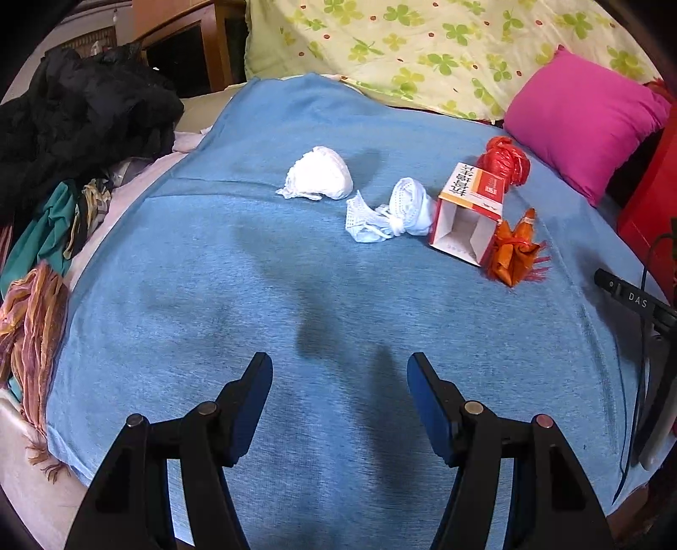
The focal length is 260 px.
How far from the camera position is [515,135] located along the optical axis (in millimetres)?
432

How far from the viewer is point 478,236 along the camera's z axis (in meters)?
0.18

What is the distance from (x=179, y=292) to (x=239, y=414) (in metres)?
0.15

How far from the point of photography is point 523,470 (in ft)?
0.16

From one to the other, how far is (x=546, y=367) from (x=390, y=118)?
516mm

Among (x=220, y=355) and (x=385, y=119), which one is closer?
(x=220, y=355)

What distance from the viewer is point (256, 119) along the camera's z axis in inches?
16.64

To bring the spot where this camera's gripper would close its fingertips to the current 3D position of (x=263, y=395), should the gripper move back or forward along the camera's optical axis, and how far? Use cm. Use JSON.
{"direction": "back", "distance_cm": 3.2}

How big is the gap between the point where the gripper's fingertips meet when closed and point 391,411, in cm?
4.2

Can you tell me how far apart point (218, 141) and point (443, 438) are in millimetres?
535

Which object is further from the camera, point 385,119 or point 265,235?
point 385,119

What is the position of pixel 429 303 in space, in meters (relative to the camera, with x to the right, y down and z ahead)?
(0.062, 0.009, 0.168)

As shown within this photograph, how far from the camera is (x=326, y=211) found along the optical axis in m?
0.23

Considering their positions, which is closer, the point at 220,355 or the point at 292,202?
the point at 220,355

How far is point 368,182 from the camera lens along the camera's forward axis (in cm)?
26.8

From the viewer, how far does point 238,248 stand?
0.20m

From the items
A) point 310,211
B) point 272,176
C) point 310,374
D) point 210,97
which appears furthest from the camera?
point 210,97

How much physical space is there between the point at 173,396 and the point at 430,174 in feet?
1.10

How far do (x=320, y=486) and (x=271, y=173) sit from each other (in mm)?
311

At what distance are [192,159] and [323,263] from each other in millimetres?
358

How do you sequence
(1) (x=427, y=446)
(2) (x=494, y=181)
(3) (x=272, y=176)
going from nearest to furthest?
(1) (x=427, y=446)
(2) (x=494, y=181)
(3) (x=272, y=176)

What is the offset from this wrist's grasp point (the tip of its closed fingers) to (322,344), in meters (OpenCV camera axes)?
(-0.008, -0.003, 0.021)

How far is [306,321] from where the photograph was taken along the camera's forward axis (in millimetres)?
161

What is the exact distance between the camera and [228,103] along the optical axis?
42.9 centimetres

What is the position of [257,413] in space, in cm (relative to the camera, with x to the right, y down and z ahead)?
(-3.0, 4.7, 8.9)

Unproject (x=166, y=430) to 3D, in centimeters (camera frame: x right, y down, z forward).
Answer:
(-5.6, 4.6, 6.2)

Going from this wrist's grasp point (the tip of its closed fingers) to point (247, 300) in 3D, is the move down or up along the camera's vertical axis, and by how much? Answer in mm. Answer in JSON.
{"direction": "up", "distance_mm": 28}
